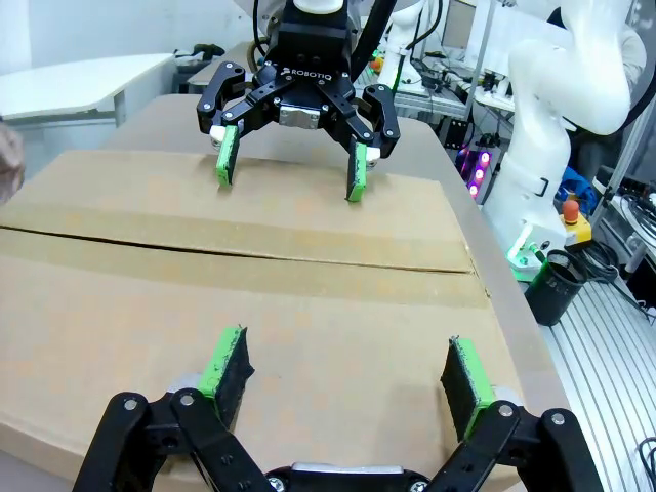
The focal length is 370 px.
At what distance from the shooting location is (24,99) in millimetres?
712

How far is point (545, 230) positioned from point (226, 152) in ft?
1.900

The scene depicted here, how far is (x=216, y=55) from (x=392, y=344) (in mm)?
2977

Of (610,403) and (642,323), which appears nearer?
(610,403)

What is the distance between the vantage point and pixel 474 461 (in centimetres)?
7.6

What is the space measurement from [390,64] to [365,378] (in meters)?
1.582

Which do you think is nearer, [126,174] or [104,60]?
[126,174]

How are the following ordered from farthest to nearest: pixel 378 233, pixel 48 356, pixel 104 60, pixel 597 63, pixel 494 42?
pixel 494 42
pixel 104 60
pixel 597 63
pixel 378 233
pixel 48 356

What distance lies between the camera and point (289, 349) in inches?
6.26

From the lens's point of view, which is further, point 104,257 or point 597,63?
point 597,63

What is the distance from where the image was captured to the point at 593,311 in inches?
22.67

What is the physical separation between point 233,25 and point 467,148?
2.033m

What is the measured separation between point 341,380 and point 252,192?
15.5 cm

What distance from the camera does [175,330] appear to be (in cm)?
15.6

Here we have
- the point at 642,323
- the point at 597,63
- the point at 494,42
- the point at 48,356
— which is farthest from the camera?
the point at 494,42

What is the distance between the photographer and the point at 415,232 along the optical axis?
24.0 cm

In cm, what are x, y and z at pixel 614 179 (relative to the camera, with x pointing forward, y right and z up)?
(70.4, 69.6, 17.3)

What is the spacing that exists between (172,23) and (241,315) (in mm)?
3049

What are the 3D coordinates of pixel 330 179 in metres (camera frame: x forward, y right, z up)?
(0.277, 0.002, 0.054)

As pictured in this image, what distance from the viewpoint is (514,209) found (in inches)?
23.01

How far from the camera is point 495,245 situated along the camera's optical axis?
1.417 feet

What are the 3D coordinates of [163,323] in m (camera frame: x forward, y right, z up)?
(0.157, -0.075, -0.033)

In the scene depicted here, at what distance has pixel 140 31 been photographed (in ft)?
6.280
